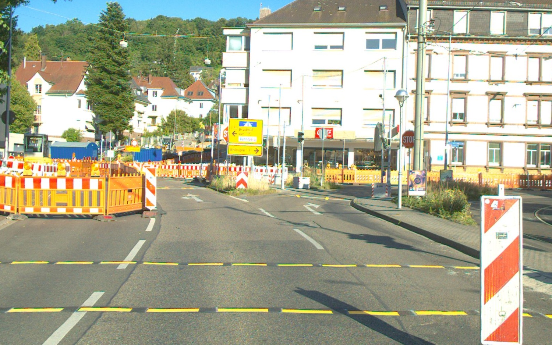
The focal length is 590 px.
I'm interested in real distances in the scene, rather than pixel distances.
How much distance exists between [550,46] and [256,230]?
140 feet

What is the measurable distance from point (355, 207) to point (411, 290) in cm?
1384

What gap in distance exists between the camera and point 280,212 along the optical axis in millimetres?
18417

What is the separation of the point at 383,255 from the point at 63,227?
7355 millimetres

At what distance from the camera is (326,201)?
2358 cm

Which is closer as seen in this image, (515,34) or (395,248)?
(395,248)

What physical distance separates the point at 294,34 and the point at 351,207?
3063 centimetres

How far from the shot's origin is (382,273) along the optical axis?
839 cm

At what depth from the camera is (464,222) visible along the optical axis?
15.4 meters

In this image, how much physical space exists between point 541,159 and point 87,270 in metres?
46.4

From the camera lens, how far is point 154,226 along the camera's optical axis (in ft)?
45.4

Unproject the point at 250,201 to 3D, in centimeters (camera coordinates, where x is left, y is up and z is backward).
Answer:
(97, -104, -2264)

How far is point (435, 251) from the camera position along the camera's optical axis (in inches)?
423

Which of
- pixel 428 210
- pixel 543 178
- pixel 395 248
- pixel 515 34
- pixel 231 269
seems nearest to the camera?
pixel 231 269

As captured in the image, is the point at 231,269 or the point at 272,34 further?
the point at 272,34

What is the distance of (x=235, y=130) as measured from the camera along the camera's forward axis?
1144 inches

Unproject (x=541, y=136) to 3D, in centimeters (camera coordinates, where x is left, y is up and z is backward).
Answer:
(-2125, 277, -4793)

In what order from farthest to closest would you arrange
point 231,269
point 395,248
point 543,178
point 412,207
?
point 543,178 → point 412,207 → point 395,248 → point 231,269

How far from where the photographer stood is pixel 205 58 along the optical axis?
43.1 m

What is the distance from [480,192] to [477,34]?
22.5 meters

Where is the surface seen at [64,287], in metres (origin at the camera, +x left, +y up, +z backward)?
(2.55, -1.32, -7.14)

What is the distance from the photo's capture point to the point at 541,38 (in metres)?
47.4

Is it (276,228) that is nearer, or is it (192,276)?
(192,276)
